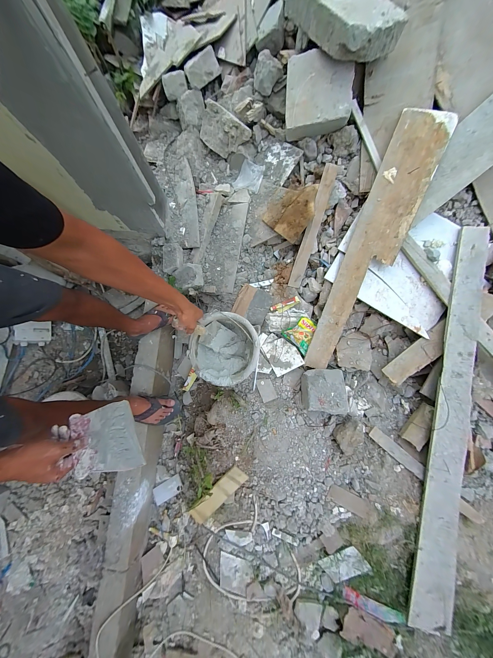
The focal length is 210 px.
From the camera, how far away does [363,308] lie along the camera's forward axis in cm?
85.6

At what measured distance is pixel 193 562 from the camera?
34.95 inches

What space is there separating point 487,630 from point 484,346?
1.049 meters

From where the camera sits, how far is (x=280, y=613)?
0.849 meters

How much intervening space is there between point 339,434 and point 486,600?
0.800 meters

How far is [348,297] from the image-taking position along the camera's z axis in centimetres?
83.6

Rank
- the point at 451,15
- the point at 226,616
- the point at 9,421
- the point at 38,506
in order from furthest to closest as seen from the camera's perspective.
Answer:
the point at 38,506 > the point at 226,616 > the point at 451,15 > the point at 9,421

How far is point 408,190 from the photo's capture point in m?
0.743

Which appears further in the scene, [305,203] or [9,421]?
[305,203]

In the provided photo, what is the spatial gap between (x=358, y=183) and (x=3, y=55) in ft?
3.407

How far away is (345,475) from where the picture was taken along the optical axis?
2.781 ft

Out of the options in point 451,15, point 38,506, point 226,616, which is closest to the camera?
point 451,15

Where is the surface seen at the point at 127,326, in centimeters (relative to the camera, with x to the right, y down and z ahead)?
(-46.9, -0.8, 83.8)

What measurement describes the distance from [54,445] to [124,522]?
704mm

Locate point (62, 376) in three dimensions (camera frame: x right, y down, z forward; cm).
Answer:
(-95.5, 24.4, 110.4)

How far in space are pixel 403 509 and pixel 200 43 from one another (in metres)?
2.007

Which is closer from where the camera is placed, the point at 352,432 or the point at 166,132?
the point at 352,432

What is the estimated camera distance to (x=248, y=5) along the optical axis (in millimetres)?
805

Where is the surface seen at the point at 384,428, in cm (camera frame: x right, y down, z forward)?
(56.6, 40.6, 87.3)

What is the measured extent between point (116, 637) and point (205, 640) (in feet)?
1.127

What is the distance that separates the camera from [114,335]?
1196mm

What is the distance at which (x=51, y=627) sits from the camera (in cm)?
83.9
